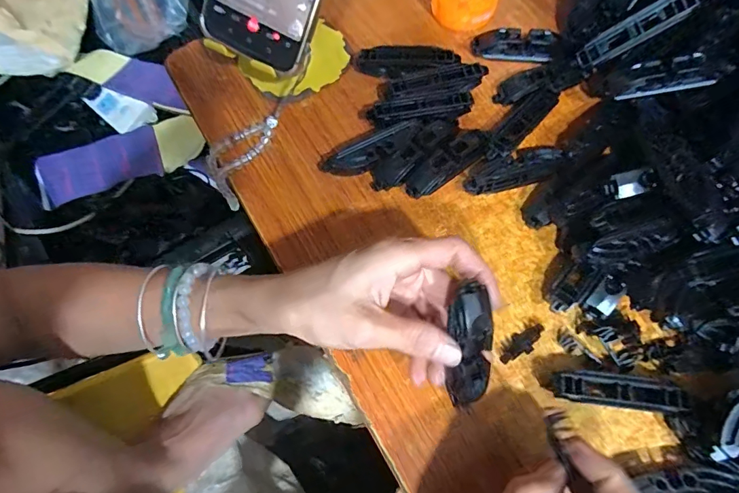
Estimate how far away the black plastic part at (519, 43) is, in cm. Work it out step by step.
Edge pixels: (470, 43), (557, 47)
Real size ≈ 7.3 cm
Apparent size = √((557 − 470)² + (47 − 43)²) = 87 px
Focal length ≈ 420 px
Depth = focal length × real size / apparent size = 420 × 7.3 / 87 = 35.2 cm
